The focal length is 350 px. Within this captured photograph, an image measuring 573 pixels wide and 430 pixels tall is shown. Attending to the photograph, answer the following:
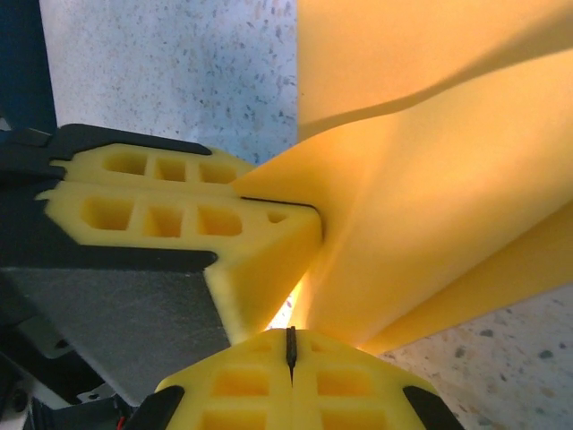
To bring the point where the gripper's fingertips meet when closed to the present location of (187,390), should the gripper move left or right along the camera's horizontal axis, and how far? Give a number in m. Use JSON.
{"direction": "left", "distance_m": 0.019}

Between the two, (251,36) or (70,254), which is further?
(251,36)

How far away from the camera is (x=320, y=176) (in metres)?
0.087

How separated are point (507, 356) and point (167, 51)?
0.182 m

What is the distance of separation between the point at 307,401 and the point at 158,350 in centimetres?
3.8

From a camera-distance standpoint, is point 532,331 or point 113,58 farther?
point 113,58

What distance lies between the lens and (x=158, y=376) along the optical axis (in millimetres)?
85

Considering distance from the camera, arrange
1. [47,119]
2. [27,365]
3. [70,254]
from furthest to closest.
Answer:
[47,119] → [27,365] → [70,254]

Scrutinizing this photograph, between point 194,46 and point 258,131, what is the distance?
59mm

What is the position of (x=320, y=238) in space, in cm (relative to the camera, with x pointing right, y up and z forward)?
(0.9, -0.6, 9.7)

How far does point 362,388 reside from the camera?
2.70 inches

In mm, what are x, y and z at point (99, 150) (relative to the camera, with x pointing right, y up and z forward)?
(-48, 18, 89)

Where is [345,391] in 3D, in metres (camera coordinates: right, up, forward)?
(0.012, -0.035, 0.071)

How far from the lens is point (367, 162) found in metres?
0.080

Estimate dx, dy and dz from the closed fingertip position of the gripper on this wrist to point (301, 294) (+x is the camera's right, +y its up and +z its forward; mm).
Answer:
(3, 11, 17)

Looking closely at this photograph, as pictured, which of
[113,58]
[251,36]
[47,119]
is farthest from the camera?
[47,119]

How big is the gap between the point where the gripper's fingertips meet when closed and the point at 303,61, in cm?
8.0

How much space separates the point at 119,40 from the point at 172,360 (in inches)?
8.88

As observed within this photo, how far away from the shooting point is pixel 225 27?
129 mm

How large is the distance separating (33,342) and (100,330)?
0.020 m

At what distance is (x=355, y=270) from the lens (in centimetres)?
8.5

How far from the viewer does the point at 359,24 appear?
0.269ft

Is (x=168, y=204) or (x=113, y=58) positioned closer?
(x=168, y=204)

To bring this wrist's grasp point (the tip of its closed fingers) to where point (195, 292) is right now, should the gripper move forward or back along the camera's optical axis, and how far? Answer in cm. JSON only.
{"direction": "back", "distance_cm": 2.4}

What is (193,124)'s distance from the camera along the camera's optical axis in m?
0.160

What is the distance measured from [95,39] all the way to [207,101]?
7.84 inches

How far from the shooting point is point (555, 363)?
0.062 m
